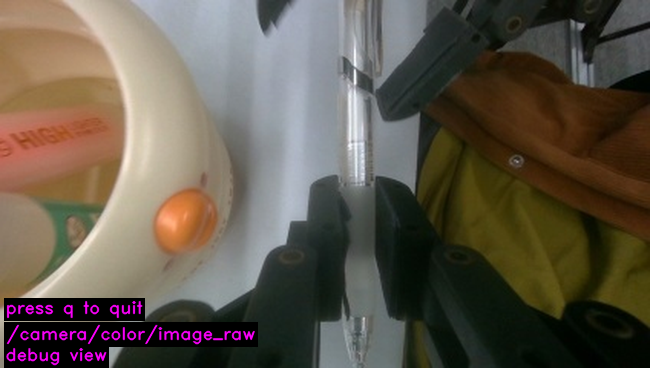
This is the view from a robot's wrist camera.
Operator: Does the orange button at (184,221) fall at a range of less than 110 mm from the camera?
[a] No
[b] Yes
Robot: [b] Yes
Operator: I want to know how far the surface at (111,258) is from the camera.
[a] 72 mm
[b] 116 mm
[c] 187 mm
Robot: [a] 72 mm
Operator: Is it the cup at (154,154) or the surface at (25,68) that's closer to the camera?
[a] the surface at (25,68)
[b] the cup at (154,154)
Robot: [b] the cup at (154,154)
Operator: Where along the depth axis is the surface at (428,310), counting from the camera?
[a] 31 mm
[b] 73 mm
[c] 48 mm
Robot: [b] 73 mm
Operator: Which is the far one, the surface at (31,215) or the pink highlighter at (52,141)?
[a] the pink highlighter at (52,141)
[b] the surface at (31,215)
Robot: [a] the pink highlighter at (52,141)
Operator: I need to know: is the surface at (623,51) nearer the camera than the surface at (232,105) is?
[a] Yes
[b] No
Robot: [b] No
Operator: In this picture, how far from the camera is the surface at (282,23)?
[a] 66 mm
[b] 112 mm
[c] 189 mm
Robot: [c] 189 mm
